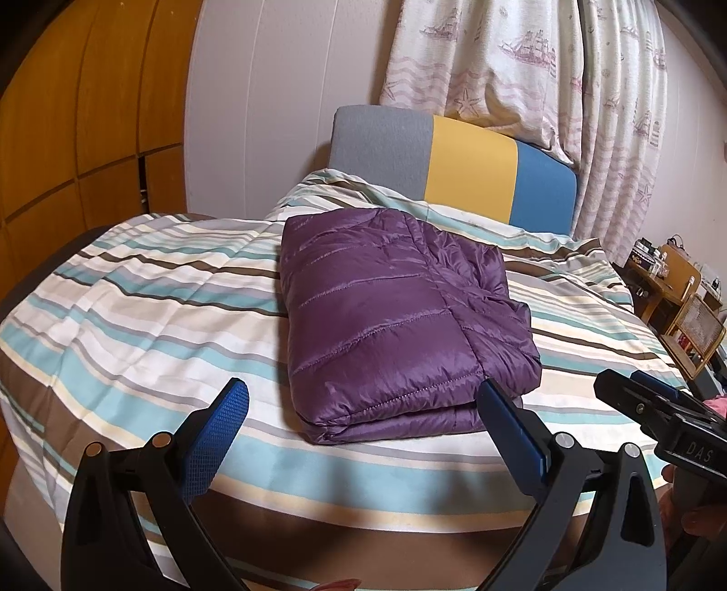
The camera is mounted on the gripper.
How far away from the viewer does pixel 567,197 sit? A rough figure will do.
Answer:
About 98 centimetres.
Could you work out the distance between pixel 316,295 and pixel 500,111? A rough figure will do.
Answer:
About 119 centimetres.
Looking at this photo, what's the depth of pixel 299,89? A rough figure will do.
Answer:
About 103 centimetres.
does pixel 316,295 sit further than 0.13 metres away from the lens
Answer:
Yes.
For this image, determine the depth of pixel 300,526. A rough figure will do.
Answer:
About 15 centimetres.
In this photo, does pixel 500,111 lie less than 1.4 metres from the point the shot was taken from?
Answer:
Yes.
